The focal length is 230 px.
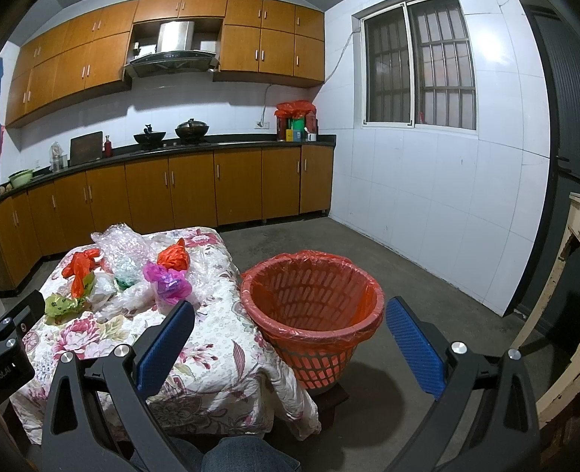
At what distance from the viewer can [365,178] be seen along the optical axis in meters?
1.873

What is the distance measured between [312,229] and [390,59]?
1.802 meters

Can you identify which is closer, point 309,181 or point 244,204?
point 244,204

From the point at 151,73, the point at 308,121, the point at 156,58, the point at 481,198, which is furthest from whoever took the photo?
the point at 308,121

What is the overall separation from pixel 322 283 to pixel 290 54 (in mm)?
2303

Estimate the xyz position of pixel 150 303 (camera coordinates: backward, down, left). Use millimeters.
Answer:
(-367, 128, 266)

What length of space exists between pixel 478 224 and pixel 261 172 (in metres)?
1.727

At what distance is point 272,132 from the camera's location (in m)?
2.411

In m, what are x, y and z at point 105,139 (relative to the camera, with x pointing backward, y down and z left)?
(-1.605, -0.962, 1.864)

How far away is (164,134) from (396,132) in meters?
1.933

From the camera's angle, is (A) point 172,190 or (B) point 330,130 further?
(B) point 330,130

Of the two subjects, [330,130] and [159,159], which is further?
[330,130]

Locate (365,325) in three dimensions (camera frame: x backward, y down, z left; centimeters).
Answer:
(-34.2, 14.5, -12.3)

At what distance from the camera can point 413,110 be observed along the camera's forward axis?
136.5cm

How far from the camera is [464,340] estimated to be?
2.603 feet

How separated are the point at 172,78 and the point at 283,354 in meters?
2.547

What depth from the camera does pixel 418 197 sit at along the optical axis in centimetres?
141.7

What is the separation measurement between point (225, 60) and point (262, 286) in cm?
208.7

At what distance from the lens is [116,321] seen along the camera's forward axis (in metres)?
0.307

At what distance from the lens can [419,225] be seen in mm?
1444

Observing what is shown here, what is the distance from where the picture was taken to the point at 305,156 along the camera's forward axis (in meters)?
2.084

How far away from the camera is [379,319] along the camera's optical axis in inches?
14.60

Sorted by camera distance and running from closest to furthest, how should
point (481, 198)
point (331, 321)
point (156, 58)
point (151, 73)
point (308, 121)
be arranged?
point (331, 321), point (481, 198), point (156, 58), point (151, 73), point (308, 121)
